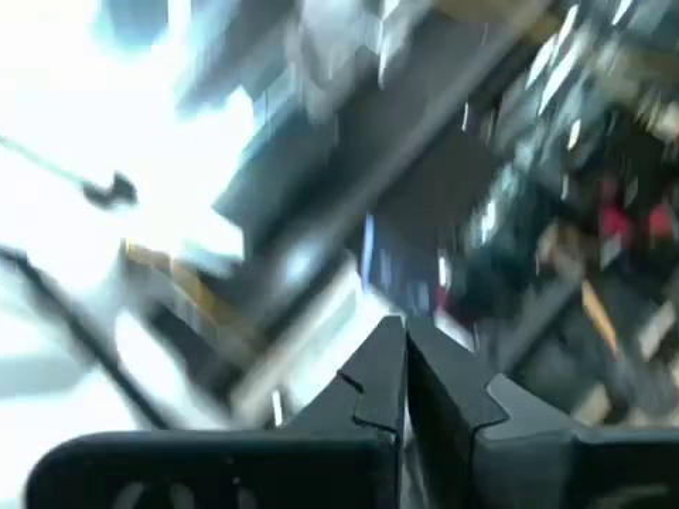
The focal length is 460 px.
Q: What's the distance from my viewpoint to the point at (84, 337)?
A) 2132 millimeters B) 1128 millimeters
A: A)
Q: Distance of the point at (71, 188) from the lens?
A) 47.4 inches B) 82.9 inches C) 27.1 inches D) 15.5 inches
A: B)
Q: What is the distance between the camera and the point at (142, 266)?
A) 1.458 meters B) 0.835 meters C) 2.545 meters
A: C)
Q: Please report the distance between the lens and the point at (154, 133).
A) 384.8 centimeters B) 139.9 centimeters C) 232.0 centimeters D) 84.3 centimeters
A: C)
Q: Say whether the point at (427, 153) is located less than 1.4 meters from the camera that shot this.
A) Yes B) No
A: B)
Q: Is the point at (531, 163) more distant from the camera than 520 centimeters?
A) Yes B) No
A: B)
